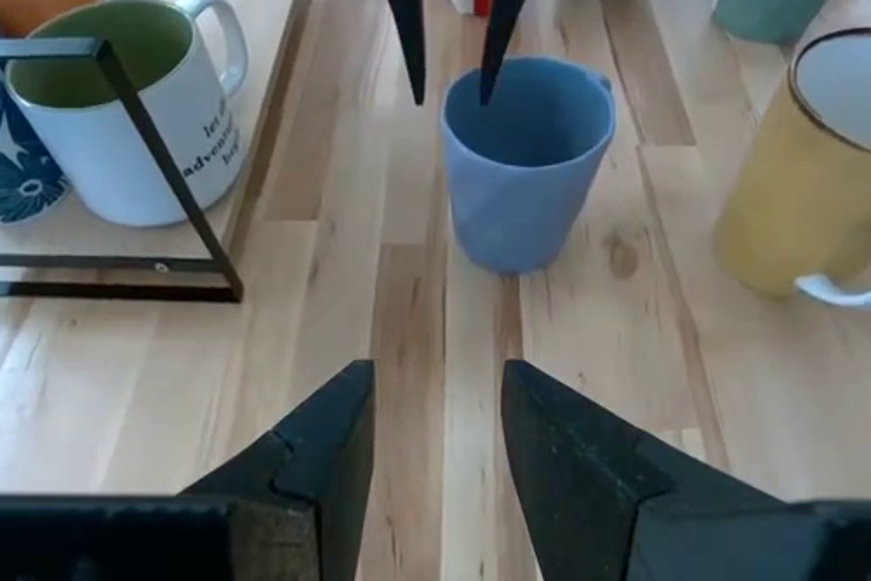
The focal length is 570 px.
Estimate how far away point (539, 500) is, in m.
0.087
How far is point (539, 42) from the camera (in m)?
0.477
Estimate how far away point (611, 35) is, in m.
0.475
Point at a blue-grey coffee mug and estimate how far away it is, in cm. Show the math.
Location: (527, 141)
Endpoints: (528, 58), (528, 270)
Span in the image = 270 - 58 = 212 px
Actual span ≈ 11.8 cm
Depth = focal length * actual span / span in the image = 570 * 11.8 / 212 = 31.7 cm
